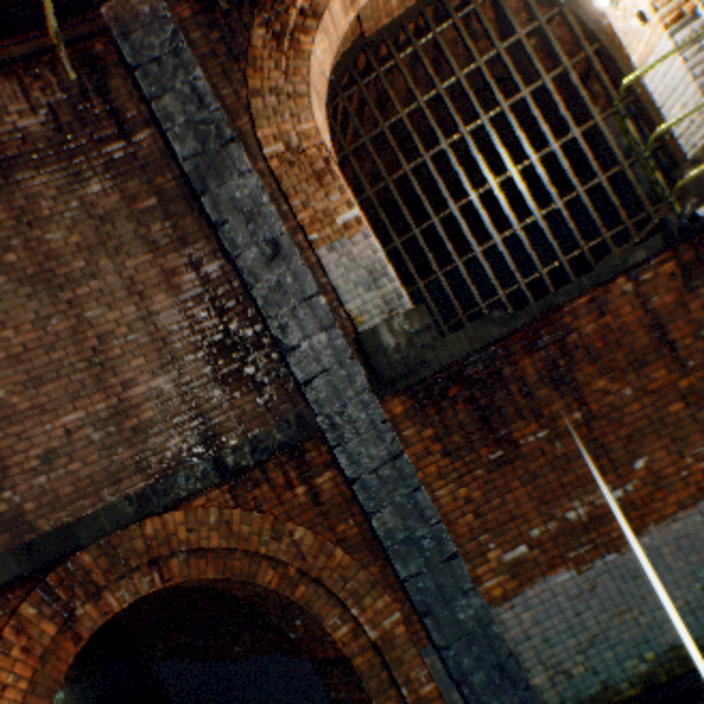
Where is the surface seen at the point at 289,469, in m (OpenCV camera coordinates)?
(-0.67, 1.27, 7.10)

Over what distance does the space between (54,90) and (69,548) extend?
16.3 ft

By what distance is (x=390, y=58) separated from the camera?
39.1 ft

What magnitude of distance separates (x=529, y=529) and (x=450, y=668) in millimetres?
1696

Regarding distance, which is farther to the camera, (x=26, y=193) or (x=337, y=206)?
(x=337, y=206)

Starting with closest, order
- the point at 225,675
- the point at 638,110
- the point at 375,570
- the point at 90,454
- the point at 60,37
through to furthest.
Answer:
the point at 90,454
the point at 375,570
the point at 60,37
the point at 638,110
the point at 225,675

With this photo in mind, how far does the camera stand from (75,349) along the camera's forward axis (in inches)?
263

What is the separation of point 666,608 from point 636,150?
455cm

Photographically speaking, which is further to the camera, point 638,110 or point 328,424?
point 638,110

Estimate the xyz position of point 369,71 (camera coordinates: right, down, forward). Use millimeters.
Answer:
(166, -4372, 12122)

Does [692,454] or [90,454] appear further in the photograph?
[692,454]

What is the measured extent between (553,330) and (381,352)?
71.3 inches

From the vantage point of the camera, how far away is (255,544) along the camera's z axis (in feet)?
21.6

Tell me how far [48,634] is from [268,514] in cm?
246

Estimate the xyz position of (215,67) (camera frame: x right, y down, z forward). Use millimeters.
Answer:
(-1580, -3080, 8120)

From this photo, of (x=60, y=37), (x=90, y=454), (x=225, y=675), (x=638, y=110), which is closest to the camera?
(x=90, y=454)

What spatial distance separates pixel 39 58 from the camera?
7665 mm

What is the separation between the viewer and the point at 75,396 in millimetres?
6490

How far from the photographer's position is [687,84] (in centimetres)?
769

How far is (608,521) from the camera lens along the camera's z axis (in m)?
7.41

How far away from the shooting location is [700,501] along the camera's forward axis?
7.37 meters

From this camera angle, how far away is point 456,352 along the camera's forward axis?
7.59 metres

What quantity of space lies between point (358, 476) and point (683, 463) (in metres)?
3.30
